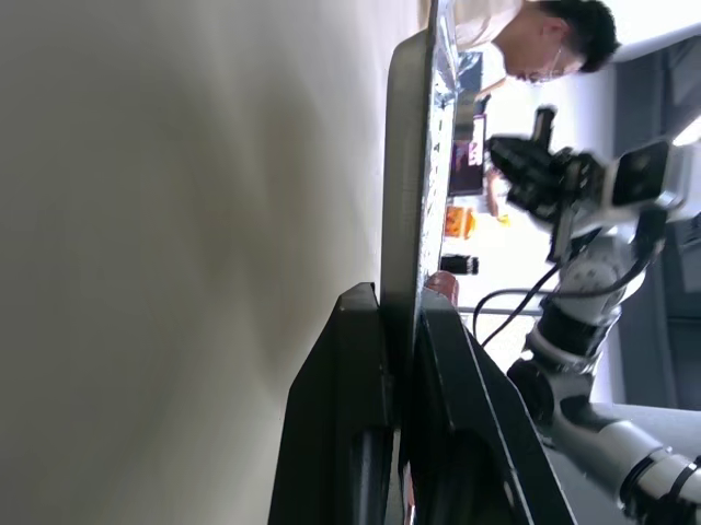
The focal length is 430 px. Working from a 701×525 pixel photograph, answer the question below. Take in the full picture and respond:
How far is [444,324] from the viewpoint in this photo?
0.231ft

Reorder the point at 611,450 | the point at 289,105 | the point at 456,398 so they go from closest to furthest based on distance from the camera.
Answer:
1. the point at 456,398
2. the point at 289,105
3. the point at 611,450

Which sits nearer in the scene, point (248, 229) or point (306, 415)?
point (306, 415)

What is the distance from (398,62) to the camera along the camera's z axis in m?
0.066

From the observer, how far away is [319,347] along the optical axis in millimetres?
69

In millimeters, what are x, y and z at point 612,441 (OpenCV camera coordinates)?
(238, 161, 384)

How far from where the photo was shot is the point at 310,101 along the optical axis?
0.139 m

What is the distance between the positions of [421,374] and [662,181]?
30.4 centimetres

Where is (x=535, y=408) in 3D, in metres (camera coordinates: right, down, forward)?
(0.186, 0.146, 0.427)

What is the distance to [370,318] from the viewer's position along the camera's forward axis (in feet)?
0.239

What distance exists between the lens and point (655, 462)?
35.7 centimetres

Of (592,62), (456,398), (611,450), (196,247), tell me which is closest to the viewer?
(456,398)

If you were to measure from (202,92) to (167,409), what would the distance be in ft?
0.212

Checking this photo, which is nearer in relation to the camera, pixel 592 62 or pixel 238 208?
pixel 238 208

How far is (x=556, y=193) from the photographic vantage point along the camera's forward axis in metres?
0.340

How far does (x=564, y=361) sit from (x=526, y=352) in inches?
1.72

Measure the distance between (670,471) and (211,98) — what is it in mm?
438

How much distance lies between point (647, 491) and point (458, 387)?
403 millimetres

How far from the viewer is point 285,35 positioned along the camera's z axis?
123mm

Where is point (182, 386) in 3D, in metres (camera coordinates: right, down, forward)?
(-0.033, 0.025, 0.086)

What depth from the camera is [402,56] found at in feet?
0.217

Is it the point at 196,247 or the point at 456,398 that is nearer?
the point at 456,398

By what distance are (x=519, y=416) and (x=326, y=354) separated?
0.030 m
